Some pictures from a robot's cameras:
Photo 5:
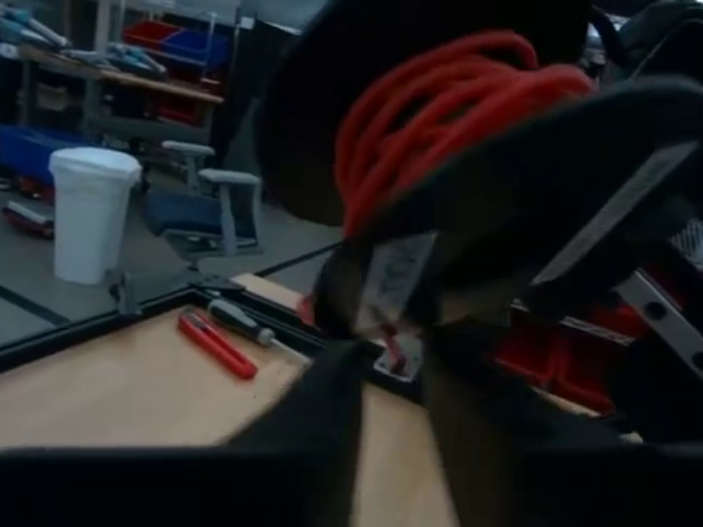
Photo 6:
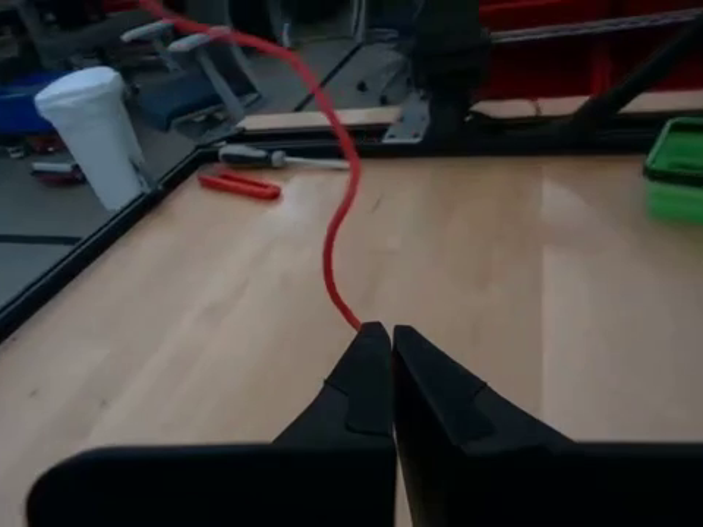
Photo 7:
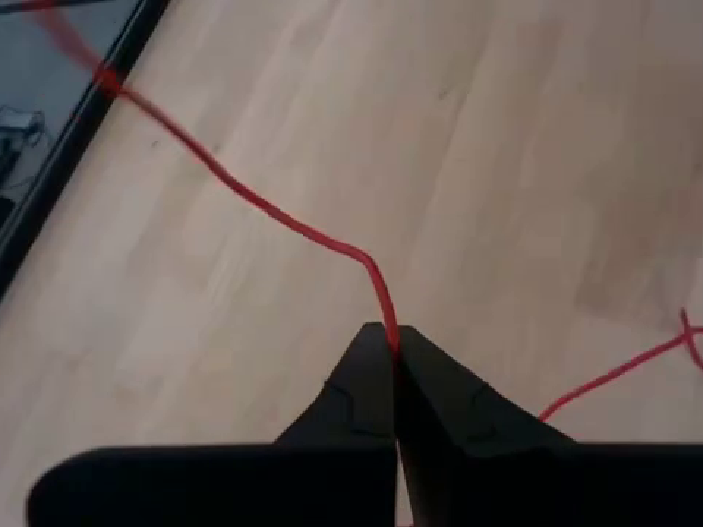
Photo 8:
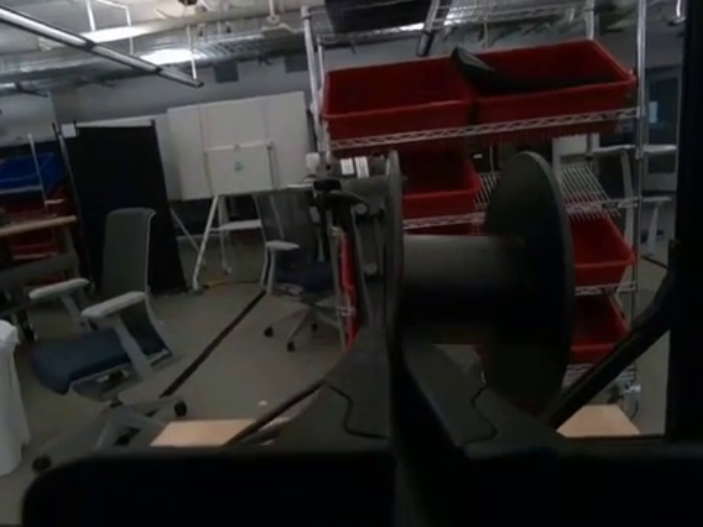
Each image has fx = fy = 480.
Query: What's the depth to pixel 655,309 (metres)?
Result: 0.52 m
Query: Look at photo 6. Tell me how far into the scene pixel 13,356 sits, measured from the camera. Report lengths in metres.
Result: 0.42 m
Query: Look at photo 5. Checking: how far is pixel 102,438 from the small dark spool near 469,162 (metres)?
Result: 0.43 m
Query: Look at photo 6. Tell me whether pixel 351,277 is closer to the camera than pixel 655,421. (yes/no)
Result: No
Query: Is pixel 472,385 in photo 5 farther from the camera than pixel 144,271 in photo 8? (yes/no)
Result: No
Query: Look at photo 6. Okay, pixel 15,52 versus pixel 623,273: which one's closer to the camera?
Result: Pixel 623,273
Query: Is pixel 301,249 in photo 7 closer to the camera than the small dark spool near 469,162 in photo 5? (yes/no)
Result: No
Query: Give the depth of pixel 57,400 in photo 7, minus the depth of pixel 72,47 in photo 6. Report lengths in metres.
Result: -2.79 m
